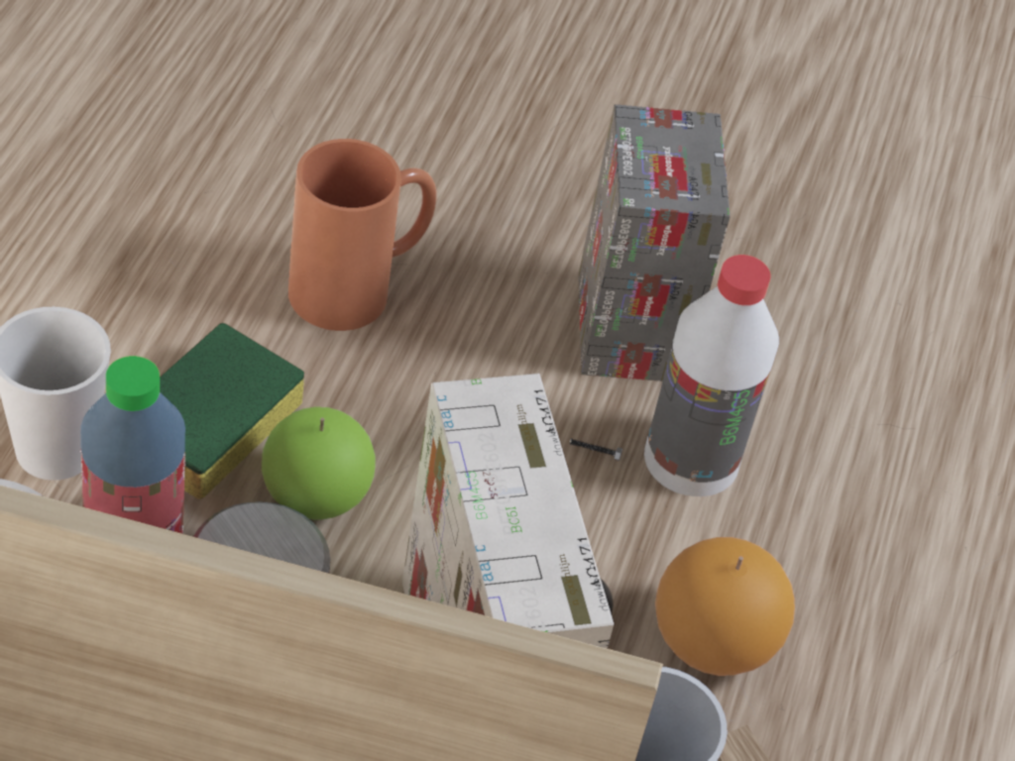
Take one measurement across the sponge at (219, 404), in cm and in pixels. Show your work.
Real size ≈ 7.5 cm
Edges: (177, 361), (258, 445)
Size in the image = √((258 − 177)² + (445 − 361)²) = 117 px
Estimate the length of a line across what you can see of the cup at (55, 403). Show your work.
Real size ≈ 11.0 cm
Edges: (55, 307), (55, 480)
Size in the image = 480 − 307 = 173 px
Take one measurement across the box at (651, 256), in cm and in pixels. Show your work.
Real size ≈ 18.5 cm
Edges: (626, 377), (682, 110)
Size in the image = √((682 − 626)² + (377 − 110)²) = 273 px
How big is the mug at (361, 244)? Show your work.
Real size ≈ 12.7 cm
Edges: (356, 328), (369, 143)
Size in the image = √((369 − 356)² + (328 − 143)²) = 185 px
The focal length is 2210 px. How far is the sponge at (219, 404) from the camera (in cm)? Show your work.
Depth = focal length × real size / size in the image = 2210 × 7.5 / 117 = 141.7 cm
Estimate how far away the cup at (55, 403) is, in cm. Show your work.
Depth = focal length × real size / size in the image = 2210 × 11.0 / 173 = 140.5 cm
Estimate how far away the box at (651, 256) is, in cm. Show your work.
Depth = focal length × real size / size in the image = 2210 × 18.5 / 273 = 149.8 cm
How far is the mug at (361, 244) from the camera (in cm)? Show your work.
Depth = focal length × real size / size in the image = 2210 × 12.7 / 185 = 151.7 cm
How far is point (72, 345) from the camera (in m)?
1.366
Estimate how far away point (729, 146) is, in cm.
166.4
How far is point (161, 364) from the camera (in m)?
1.455
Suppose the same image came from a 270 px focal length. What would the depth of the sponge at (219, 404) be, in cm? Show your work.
Depth = focal length × real size / size in the image = 270 × 7.5 / 117 = 17.3 cm
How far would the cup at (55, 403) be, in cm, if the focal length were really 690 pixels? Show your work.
Depth = focal length × real size / size in the image = 690 × 11.0 / 173 = 43.9 cm
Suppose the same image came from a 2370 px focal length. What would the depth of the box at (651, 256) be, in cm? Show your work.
Depth = focal length × real size / size in the image = 2370 × 18.5 / 273 = 160.6 cm
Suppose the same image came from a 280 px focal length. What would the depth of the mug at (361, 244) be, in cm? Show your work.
Depth = focal length × real size / size in the image = 280 × 12.7 / 185 = 19.2 cm
